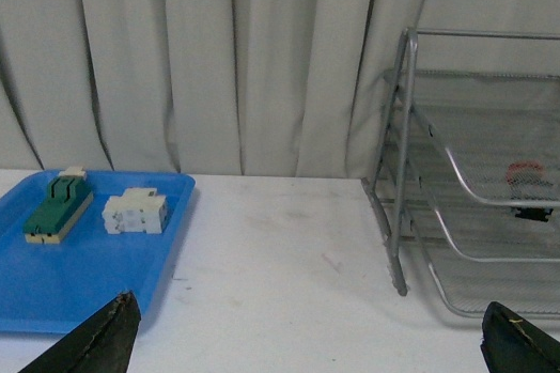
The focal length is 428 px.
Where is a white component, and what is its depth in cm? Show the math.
Location: (135, 212)
Edges: (103, 210), (167, 210)
Size in the image = 167 - 103 = 64 px
True size ≈ 8.5 cm
Depth = focal length * true size / size in the image = 428 * 8.5 / 64 = 56.8 cm
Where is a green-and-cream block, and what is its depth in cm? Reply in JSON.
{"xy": [58, 210], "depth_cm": 58.5}
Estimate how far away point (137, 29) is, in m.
0.591
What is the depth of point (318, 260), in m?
0.544
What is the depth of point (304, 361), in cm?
40.9
